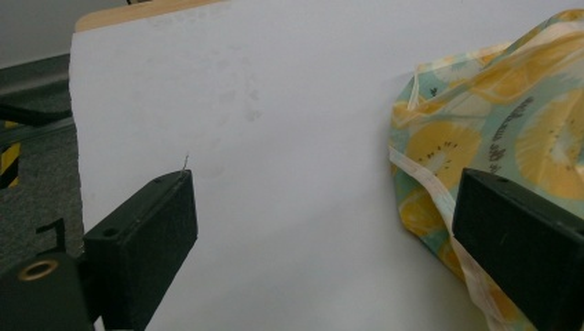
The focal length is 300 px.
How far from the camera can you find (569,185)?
0.101 meters

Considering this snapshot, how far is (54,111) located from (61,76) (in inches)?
6.08

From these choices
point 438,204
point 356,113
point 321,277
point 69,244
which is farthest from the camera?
point 69,244

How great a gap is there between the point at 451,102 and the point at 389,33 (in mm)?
168

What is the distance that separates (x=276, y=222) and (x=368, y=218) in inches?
2.13

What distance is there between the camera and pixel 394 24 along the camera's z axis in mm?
303

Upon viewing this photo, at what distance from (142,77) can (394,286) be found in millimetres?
245

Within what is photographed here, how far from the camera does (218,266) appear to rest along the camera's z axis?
159 millimetres

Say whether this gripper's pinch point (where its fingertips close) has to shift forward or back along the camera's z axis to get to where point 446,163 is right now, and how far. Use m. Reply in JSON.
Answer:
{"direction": "forward", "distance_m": 0.029}

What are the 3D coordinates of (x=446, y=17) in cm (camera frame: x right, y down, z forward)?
(16.2, -15.6, 31.1)

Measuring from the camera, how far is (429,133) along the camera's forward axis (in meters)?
0.159

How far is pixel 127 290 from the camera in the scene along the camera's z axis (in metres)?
0.063

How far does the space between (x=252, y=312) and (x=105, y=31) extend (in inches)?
11.89

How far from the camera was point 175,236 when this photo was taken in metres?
0.083

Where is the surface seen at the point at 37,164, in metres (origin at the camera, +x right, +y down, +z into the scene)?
(-0.859, -0.003, 1.000)

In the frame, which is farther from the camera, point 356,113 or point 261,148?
point 356,113

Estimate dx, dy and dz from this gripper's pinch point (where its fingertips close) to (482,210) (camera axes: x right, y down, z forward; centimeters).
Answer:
(4.4, 0.5, -3.0)

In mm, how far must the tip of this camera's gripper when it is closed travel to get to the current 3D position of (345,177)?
83

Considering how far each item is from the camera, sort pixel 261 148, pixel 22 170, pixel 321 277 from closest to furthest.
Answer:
pixel 321 277, pixel 261 148, pixel 22 170

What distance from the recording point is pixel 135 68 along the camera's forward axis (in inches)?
10.17

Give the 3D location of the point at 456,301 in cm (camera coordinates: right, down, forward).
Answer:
(8.2, 6.8, 14.9)

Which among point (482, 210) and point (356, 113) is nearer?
point (482, 210)

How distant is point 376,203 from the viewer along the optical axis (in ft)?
0.596

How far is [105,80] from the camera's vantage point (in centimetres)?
24.8

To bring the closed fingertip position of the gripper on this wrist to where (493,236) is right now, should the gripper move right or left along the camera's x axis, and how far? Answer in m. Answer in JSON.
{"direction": "right", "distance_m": 0.045}

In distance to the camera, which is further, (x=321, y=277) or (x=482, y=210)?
(x=321, y=277)
